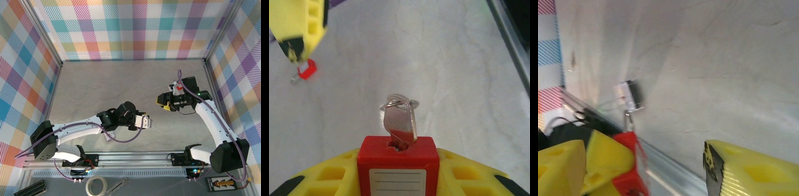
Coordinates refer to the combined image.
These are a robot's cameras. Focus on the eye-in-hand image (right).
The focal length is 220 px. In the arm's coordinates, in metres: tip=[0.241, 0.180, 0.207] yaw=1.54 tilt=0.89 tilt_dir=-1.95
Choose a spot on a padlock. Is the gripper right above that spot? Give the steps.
Padlock: pixel (631, 183)
Spot straight below the gripper: (794, 77)
Offset right in the picture: about -0.054 m
Offset up in the picture: about -0.066 m
Picture right, in the arm's axes = (cos(yaw), sin(yaw)) = (cos(1.54), sin(1.54)) = (0.031, 1.000)
Picture up, in the arm's axes = (-sin(yaw), cos(yaw)) = (-1.000, 0.031)
Move = offset right * picture right + offset up * picture up = -0.054 * (0.031, 1.000) + (-0.066) * (-1.000, 0.031) = (0.064, -0.056) m
New position = tip + move = (0.241, 0.180) + (0.064, -0.056) = (0.305, 0.124) m
Distance to move = sqrt(0.064^2 + (-0.056)^2) = 0.085 m
Lined up (within 0.02 m)? 0.085 >= 0.02, so no
